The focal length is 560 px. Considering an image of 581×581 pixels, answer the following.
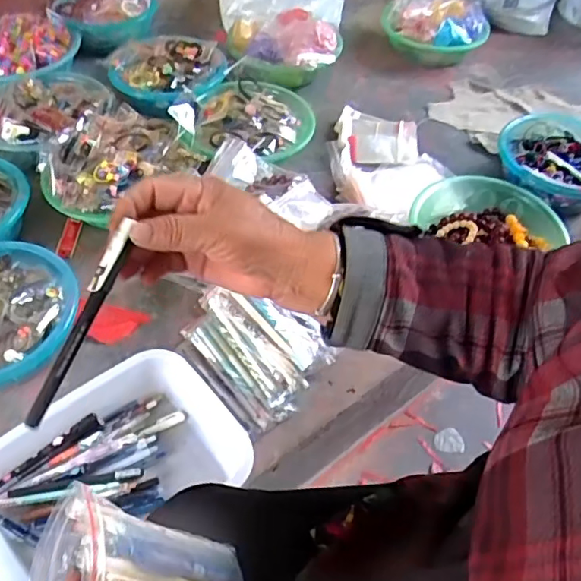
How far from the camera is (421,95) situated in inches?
49.23

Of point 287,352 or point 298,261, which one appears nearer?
point 298,261

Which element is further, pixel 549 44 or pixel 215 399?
pixel 549 44

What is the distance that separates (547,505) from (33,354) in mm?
626

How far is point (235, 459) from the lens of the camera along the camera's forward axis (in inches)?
25.57

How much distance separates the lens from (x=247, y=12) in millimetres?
1208

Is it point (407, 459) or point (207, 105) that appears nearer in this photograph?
point (407, 459)

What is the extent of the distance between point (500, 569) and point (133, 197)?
0.29 metres

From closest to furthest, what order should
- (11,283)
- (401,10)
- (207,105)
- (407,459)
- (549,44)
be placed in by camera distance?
1. (11,283)
2. (407,459)
3. (207,105)
4. (401,10)
5. (549,44)

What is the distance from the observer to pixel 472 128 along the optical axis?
113.8 cm

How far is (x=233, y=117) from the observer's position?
1002 millimetres

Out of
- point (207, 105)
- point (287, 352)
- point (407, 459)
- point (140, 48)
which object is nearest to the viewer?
point (287, 352)

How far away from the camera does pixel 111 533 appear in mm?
301

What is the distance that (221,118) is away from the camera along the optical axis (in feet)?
3.27

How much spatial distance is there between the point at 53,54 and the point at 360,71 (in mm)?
640

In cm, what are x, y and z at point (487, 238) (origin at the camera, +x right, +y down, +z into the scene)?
(30.9, -8.2, 88.9)

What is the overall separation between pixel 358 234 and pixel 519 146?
0.78m

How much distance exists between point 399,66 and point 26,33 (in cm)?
78.6

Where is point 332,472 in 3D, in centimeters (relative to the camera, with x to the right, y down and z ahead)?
(6.6, 28.7, 88.6)

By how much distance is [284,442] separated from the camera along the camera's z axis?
2.335ft

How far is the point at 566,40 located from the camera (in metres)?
1.43

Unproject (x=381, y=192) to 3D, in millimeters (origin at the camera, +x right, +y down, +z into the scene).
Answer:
(164, -176, 1012)

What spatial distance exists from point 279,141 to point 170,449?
1.875 ft
